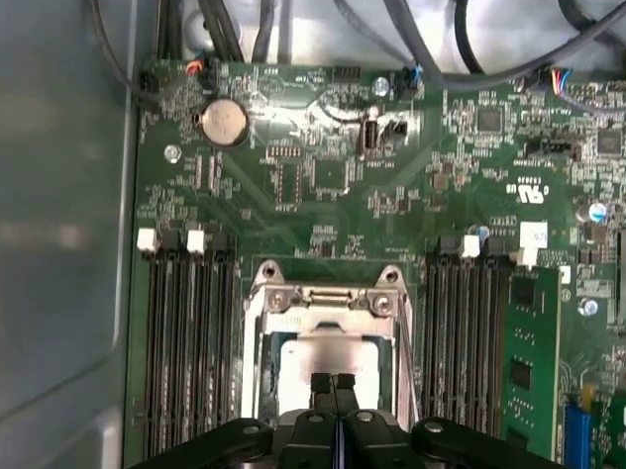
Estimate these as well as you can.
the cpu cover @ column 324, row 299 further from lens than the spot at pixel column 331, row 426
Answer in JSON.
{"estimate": true}
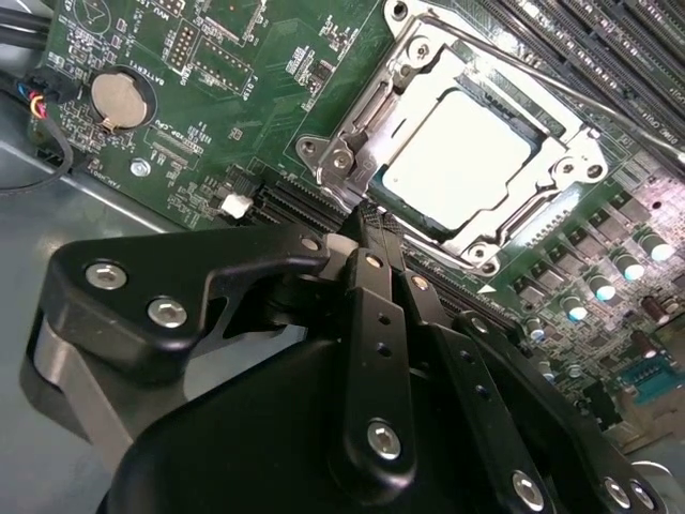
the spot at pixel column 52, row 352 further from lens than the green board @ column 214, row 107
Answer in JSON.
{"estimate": false}
